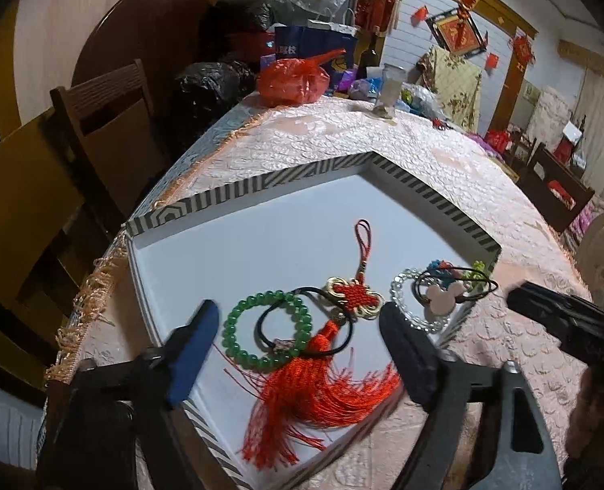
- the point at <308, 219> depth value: 26.2 cm
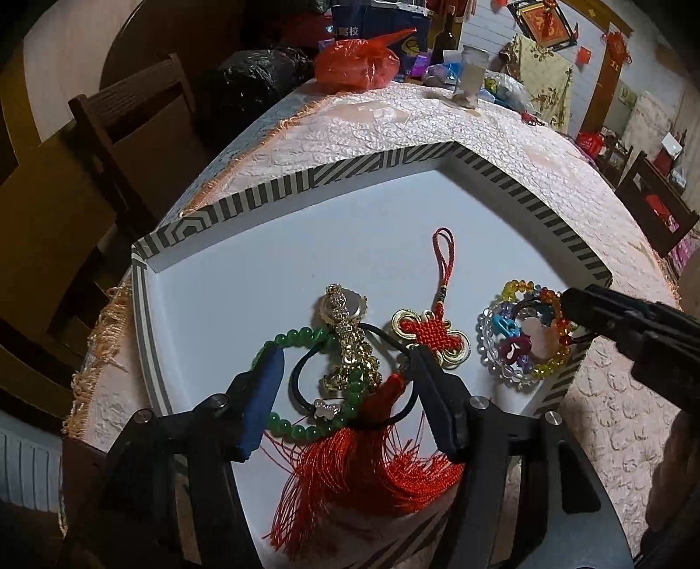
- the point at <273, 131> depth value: 33.3 cm
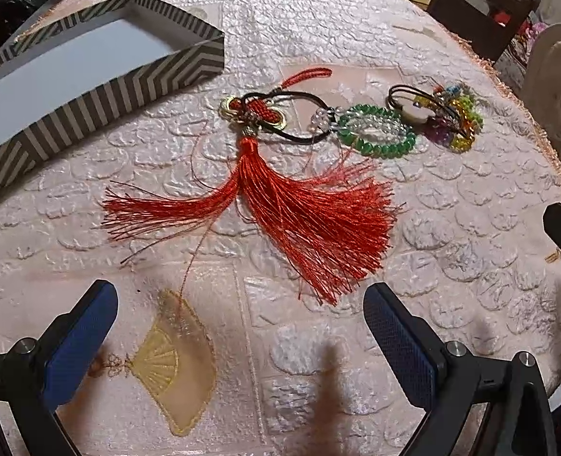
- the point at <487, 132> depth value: 25.3 cm
